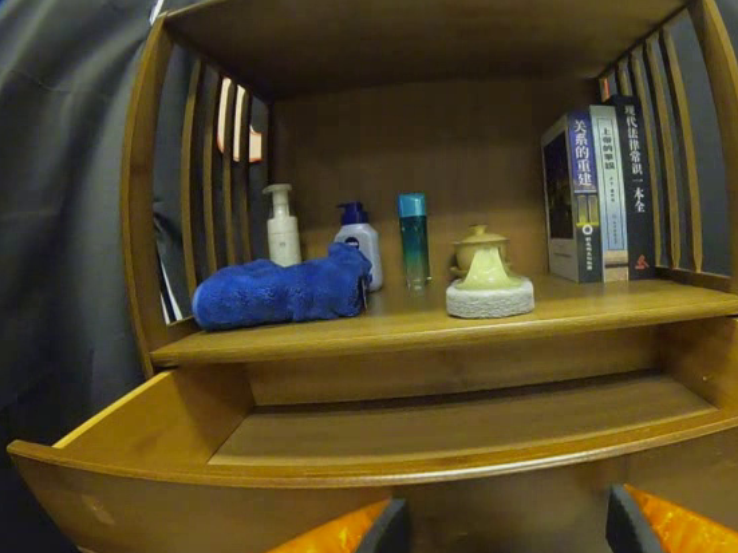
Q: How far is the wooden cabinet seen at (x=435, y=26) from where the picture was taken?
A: The camera sees the wooden cabinet seen at (x=435, y=26) at a depth of 0.418 meters.
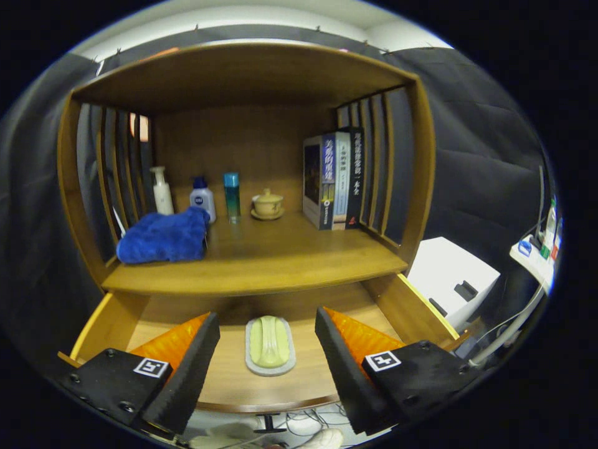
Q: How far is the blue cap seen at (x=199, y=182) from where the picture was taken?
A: The camera sees the blue cap seen at (x=199, y=182) at a depth of 0.414 meters.
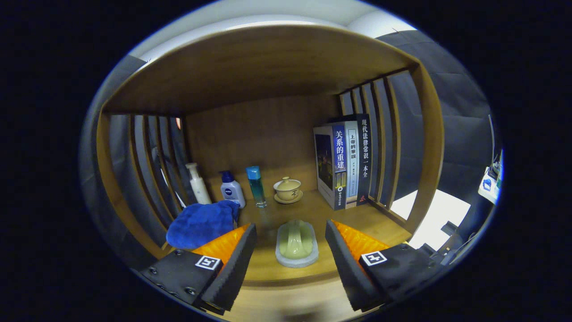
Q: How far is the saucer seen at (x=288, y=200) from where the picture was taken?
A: The camera sees the saucer seen at (x=288, y=200) at a depth of 0.392 meters.
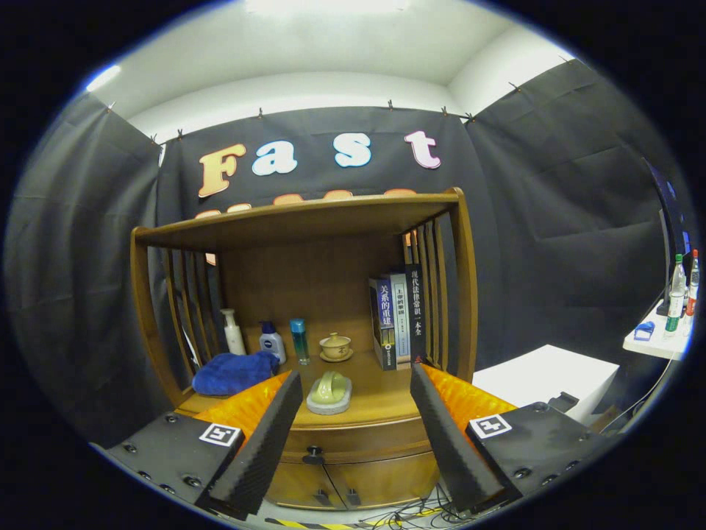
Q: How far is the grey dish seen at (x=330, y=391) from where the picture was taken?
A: The camera sees the grey dish seen at (x=330, y=391) at a depth of 0.331 meters.
